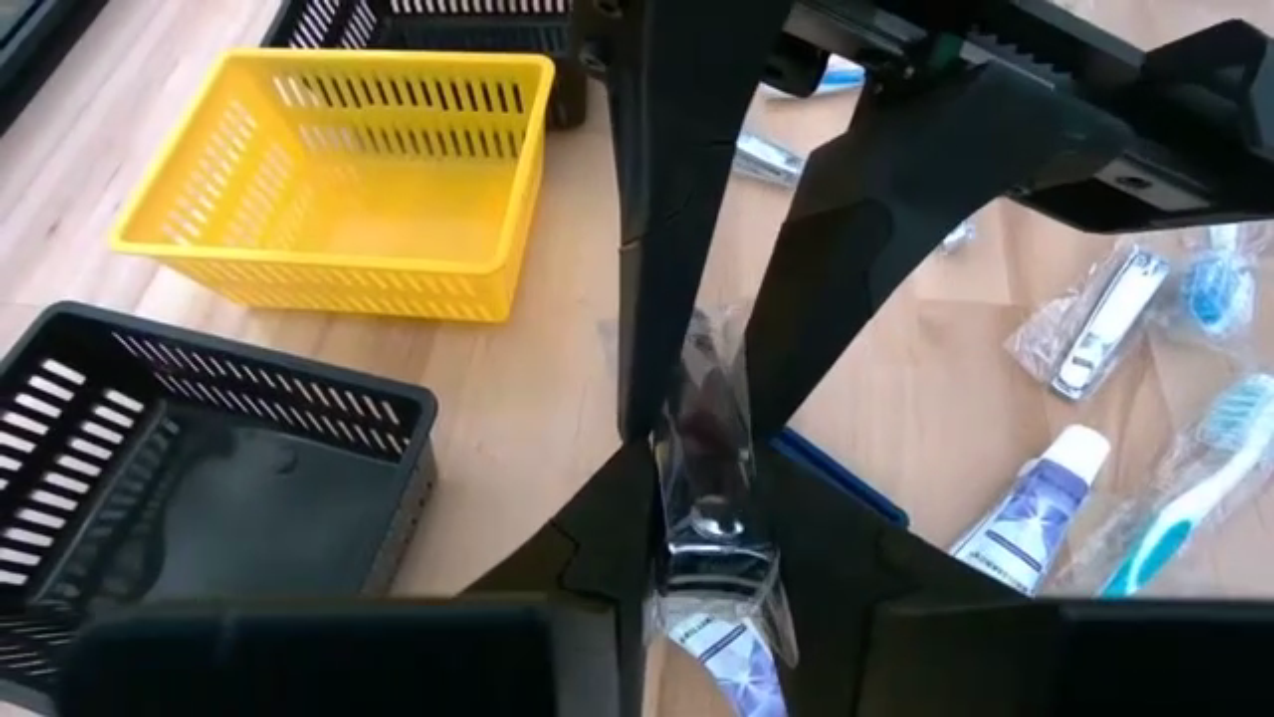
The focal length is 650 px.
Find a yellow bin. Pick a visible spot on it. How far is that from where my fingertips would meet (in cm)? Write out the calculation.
Where the fingertips would meet: pixel (701, 477), depth ≈ 11.0 cm
Yellow bin: pixel (339, 192), depth ≈ 30.9 cm
Ahead = object depth - fingertip depth = 30.9 - 11.0 = 19.9 cm
Right of the fingertips ≈ -15.6 cm
Down from the fingertips ≈ -10.2 cm
Distance = √(ahead² + right² + down²) = √(19.9² + (-15.6)² + (-10.2)²) = 27.3 cm
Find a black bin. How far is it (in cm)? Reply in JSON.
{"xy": [219, 461], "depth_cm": 24.8}
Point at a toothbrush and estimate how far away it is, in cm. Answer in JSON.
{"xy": [1237, 429], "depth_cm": 23.3}
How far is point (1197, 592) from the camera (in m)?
0.213
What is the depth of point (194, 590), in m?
0.226
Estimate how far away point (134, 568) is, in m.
0.230
